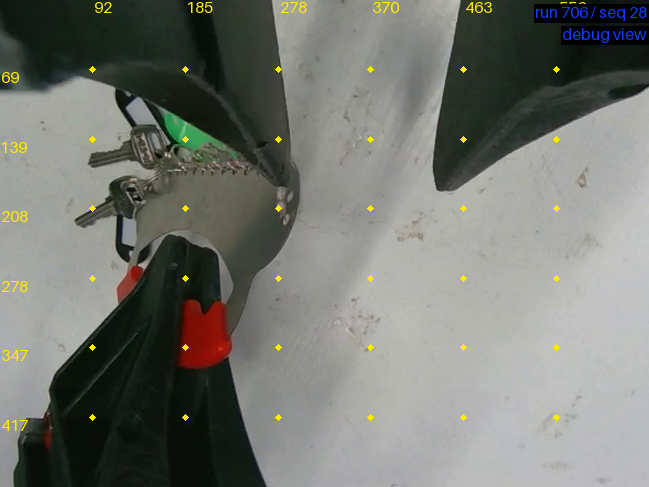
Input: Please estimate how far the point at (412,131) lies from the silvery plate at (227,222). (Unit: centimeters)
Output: 11.0 cm
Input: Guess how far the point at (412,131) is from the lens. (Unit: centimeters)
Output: 25.5 cm
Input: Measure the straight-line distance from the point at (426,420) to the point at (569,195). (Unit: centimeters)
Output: 16.8 cm
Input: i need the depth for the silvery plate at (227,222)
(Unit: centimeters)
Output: 22.3 cm
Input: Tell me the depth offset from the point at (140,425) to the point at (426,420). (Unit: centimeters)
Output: 15.3 cm
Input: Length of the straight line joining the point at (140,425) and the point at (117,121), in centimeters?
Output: 18.2 cm
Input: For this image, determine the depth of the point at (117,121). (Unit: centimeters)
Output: 27.5 cm
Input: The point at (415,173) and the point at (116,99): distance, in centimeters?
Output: 17.2 cm
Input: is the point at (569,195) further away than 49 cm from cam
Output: no
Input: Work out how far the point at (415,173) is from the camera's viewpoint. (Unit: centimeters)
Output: 26.1 cm
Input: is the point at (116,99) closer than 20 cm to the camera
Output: no
